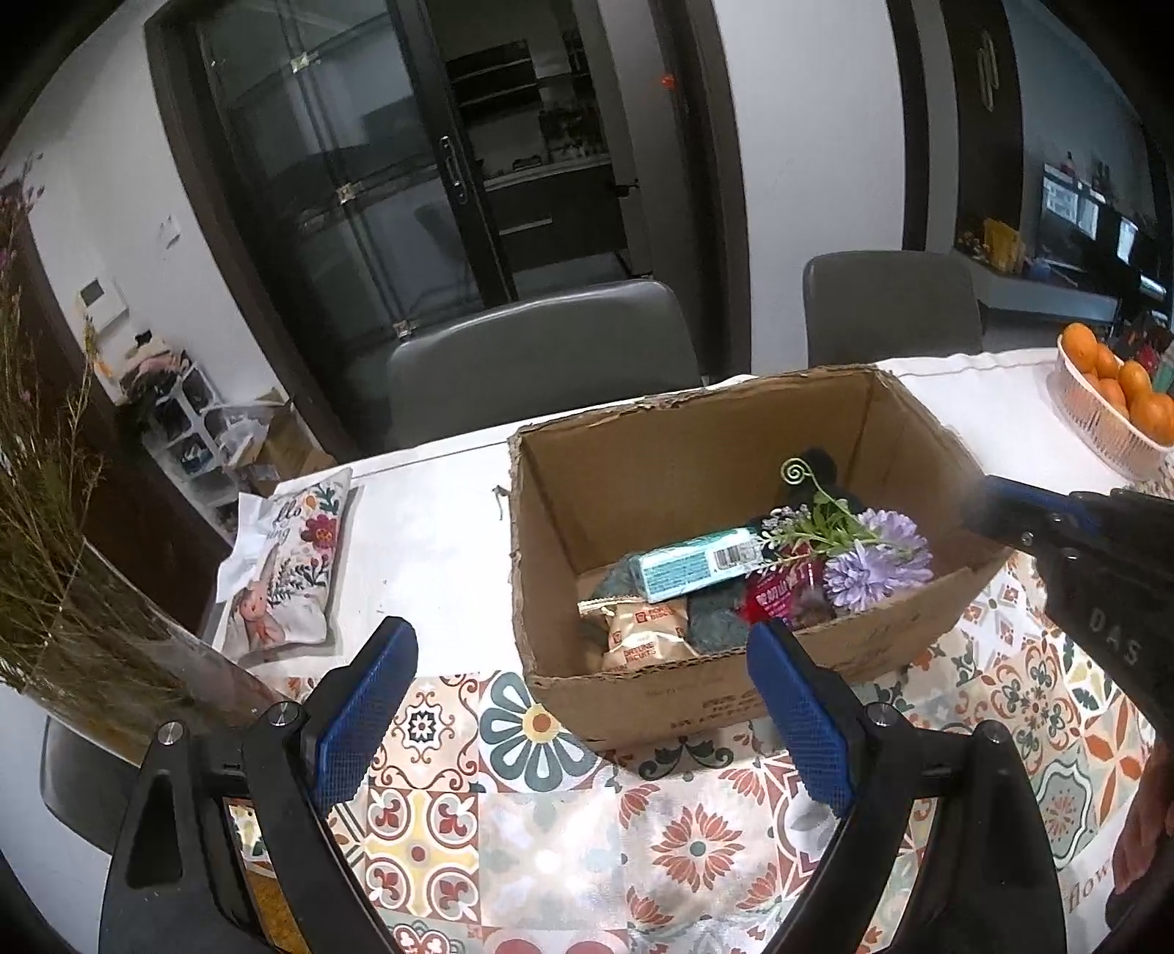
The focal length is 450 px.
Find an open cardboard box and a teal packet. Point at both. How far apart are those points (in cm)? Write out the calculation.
Open cardboard box: at (660, 703), depth ≈ 17.7 cm
Teal packet: at (695, 566), depth ≈ 24.4 cm
Gap across the image ≈ 5.8 cm
Depth gap = 24.4 - 17.7 = 6.7 cm
Distance = √(gap across the image² + depth gap²) = √(5.8² + 6.7²) = 8.9 cm
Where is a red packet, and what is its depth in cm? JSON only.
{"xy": [778, 596], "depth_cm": 24.0}
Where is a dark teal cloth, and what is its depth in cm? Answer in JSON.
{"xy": [714, 624], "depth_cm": 25.6}
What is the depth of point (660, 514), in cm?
30.5
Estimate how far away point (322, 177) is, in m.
0.91
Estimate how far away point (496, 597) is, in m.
0.36
